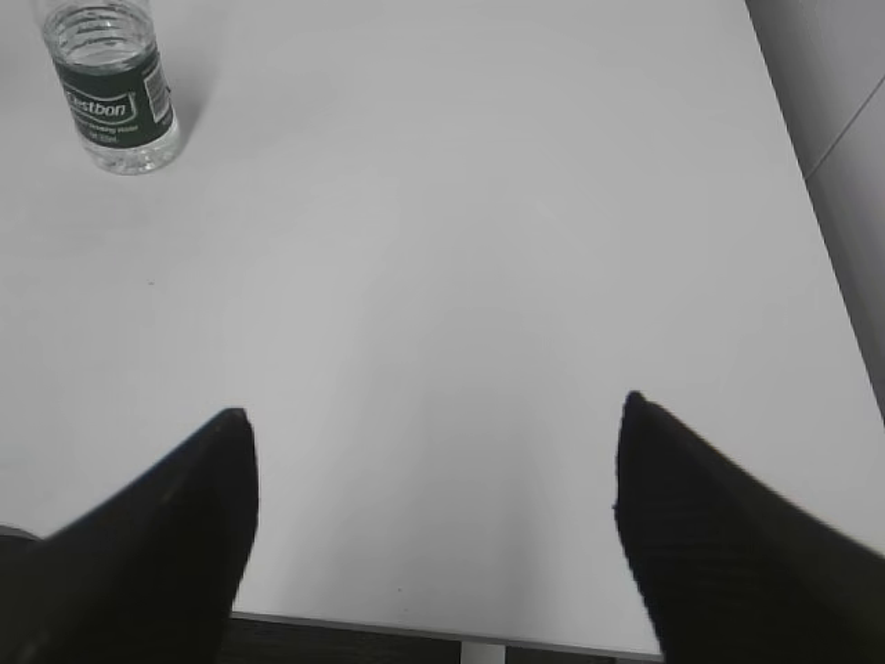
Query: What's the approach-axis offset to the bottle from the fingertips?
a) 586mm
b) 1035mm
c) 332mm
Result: c
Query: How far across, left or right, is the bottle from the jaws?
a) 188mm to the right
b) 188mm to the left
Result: b
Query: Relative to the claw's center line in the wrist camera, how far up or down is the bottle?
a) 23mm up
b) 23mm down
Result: a
